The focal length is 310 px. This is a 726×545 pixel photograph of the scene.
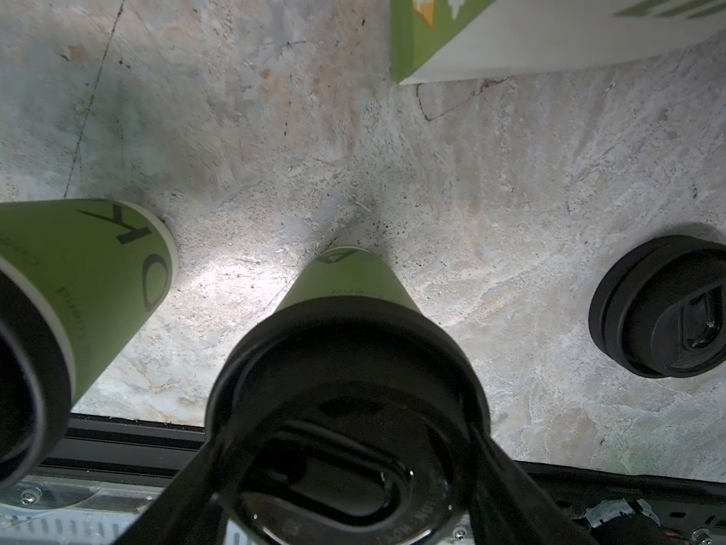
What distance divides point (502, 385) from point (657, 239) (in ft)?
0.438

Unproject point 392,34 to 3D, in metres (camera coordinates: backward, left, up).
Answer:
(-0.153, -0.014, 0.112)

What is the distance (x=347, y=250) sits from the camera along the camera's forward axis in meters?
0.179

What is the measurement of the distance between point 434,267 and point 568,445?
0.193 m

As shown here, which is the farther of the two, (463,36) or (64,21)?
(64,21)

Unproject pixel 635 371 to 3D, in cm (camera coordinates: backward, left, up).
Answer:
(-21.5, -18.1, -6.2)

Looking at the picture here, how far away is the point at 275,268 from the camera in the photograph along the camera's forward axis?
0.622ft

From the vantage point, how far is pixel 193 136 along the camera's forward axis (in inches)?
6.33

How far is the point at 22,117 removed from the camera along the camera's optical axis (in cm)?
15.0

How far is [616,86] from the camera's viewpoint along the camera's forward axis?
0.173 m

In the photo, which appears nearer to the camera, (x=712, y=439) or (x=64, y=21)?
(x=64, y=21)

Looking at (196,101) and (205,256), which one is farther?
(205,256)

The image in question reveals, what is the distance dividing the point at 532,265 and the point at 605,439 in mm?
170

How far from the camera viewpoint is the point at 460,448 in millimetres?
77

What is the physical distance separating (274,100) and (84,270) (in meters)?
0.114

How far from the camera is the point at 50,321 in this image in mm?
85

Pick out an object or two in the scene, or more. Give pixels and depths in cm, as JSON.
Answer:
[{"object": "loose black lid", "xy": [673, 307], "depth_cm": 18.4}]

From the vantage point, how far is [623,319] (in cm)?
19.9
